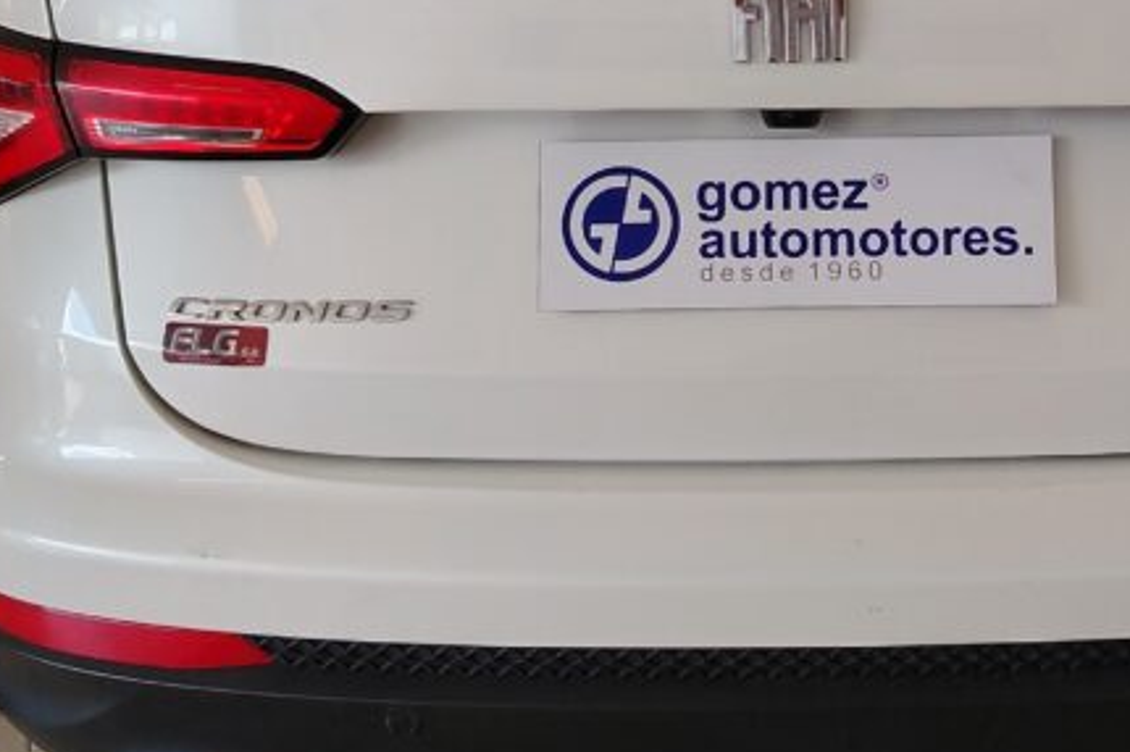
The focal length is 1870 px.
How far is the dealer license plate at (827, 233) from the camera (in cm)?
144.7
